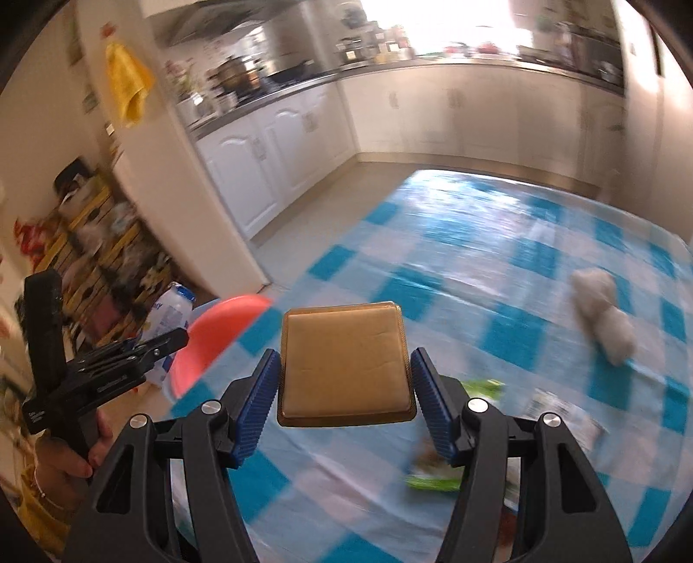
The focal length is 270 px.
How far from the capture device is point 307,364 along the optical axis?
11.4cm

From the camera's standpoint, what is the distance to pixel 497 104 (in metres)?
1.110

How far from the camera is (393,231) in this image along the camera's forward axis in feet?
1.102

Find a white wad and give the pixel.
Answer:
[605, 311]

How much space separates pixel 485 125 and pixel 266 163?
135.0 cm

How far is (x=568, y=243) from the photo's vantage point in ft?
0.815

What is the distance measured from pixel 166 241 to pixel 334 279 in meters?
1.088

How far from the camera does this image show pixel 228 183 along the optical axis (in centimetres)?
120.1

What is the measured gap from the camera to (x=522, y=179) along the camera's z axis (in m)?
1.361

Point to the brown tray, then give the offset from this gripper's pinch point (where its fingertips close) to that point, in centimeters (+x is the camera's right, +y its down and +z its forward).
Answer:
[344, 363], offset (-0.3, -0.3, -1.5)

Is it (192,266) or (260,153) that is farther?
(260,153)

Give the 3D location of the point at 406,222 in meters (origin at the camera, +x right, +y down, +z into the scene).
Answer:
(0.077, -0.086, 0.344)

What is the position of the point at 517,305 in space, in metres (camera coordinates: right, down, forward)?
(0.160, 0.018, 0.217)

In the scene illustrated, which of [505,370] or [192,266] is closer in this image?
[505,370]

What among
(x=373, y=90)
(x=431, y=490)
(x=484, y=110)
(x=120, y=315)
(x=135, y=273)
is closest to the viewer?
(x=431, y=490)

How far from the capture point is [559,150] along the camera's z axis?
106.4 cm

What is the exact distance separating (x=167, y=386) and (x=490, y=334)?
54.6 cm

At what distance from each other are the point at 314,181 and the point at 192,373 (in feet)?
5.154

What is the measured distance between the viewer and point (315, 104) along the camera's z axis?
1.464 m
